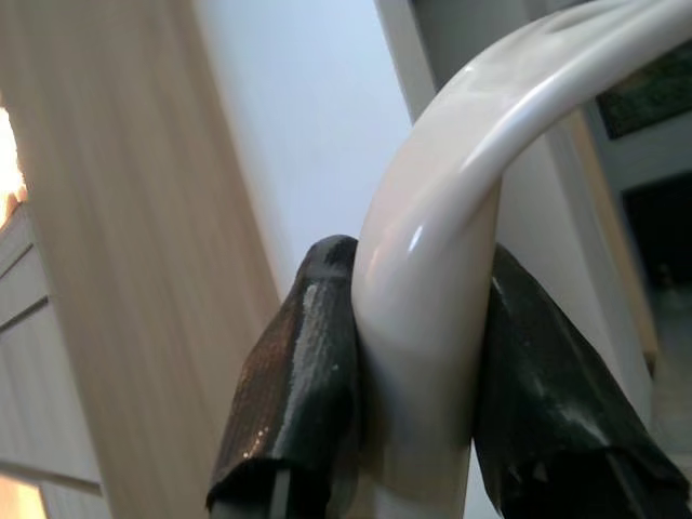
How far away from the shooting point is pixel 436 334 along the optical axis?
0.198ft

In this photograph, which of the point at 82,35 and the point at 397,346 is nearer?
the point at 397,346

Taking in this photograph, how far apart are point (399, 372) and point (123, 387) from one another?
82.2 cm

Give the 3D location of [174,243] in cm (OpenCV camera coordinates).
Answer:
(-32.9, -1.9, 84.4)

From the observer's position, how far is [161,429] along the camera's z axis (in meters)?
0.78

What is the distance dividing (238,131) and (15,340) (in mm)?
611

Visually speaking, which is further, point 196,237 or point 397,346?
point 196,237

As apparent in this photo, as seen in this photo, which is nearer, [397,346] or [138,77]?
[397,346]

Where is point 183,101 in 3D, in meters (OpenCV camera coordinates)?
(-0.339, -0.320, 0.914)

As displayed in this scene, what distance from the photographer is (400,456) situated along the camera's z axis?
2.68 inches

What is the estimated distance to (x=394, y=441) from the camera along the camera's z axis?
6.7 cm

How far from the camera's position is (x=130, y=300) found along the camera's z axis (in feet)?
2.56

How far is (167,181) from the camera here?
85.4 centimetres

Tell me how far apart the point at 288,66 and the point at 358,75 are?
0.508 ft

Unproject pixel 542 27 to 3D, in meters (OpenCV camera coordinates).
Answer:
(0.030, -0.034, 0.066)

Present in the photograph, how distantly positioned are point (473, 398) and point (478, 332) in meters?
0.01

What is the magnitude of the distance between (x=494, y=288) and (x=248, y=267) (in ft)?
3.01

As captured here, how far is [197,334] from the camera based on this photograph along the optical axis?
33.26 inches

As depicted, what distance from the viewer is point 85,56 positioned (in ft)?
2.65

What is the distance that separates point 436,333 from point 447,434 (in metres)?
0.02

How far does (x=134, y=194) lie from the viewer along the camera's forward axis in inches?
32.02
